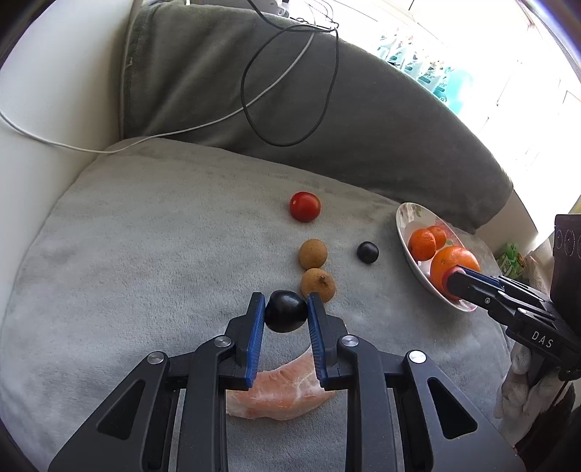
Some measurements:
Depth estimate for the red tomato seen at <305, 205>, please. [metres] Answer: Roughly 0.221 m.
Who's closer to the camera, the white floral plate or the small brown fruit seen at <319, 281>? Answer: The small brown fruit is the nearer one.
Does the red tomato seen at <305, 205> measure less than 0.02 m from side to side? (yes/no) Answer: no
